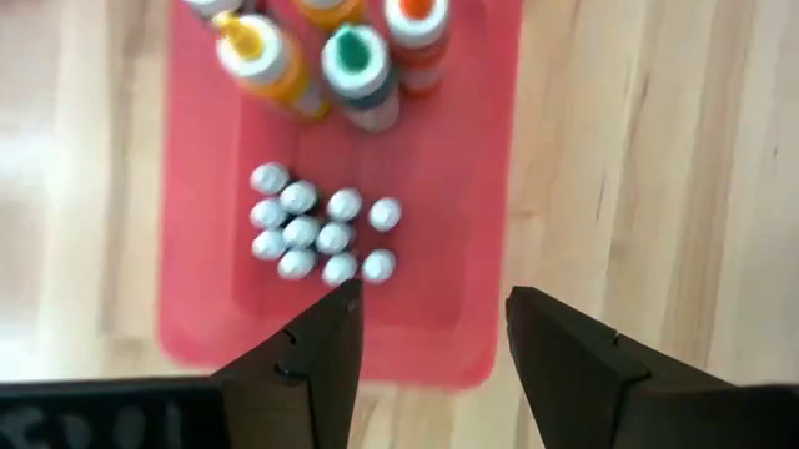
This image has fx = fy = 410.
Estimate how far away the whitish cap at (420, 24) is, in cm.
19.8
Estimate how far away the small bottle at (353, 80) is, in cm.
21.5
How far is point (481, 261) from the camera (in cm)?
28.3
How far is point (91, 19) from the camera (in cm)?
29.7
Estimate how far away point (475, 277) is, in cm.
28.3
